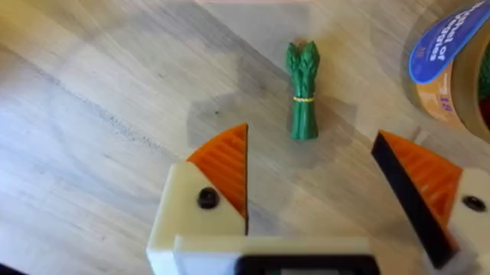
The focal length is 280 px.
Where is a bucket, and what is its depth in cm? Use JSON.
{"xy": [452, 65], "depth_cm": 23.8}
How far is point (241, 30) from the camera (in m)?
0.289
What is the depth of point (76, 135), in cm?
29.5
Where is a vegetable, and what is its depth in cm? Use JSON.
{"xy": [302, 90], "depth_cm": 28.2}
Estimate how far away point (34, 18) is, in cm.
27.3
